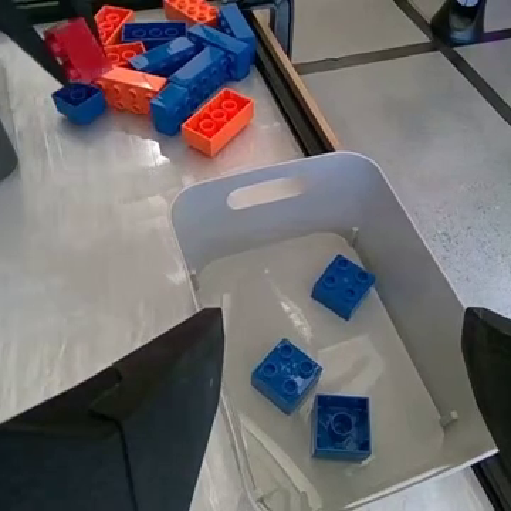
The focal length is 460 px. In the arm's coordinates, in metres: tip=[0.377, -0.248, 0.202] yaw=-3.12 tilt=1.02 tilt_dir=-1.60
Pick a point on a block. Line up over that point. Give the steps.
Block: at (287, 371)
Spot straight below the gripper: (285, 495)
Offset right in the image ≈ -0.002 m
Offset up in the image ≈ 0.064 m
Image right, in the arm's axes = (cos(yaw), sin(yaw)) = (cos(-3.12), sin(-3.12)) = (-1.000, -0.022)
Image up, in the arm's axes = (-sin(yaw), cos(yaw)) = (0.022, -1.000)
Move = offset right * image right + offset up * image up = -0.002 * (-1.000, -0.022) + 0.064 * (0.022, -1.000) = (0.003, -0.064) m
Goal = tip + move = (0.377, -0.248) + (0.003, -0.064) = (0.380, -0.312) m
Length of the move = sqrt(0.003^2 + (-0.064)^2) = 0.064 m
Lined up already (within 0.02 m)? 0.064 >= 0.02, so no
